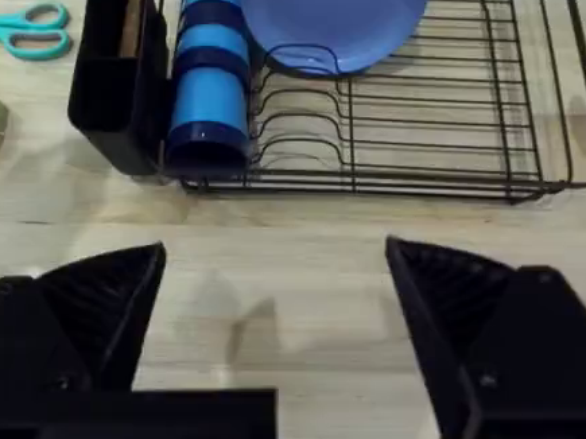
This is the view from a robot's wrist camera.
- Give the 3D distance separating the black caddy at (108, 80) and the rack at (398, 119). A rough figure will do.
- 0.30 meters
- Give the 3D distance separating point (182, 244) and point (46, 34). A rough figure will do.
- 0.29 meters
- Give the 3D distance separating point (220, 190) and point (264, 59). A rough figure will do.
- 0.16 meters
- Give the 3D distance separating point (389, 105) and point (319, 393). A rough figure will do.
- 0.31 meters
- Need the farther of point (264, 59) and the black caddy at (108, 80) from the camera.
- Point (264, 59)
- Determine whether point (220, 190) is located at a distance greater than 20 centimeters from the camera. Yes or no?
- Yes
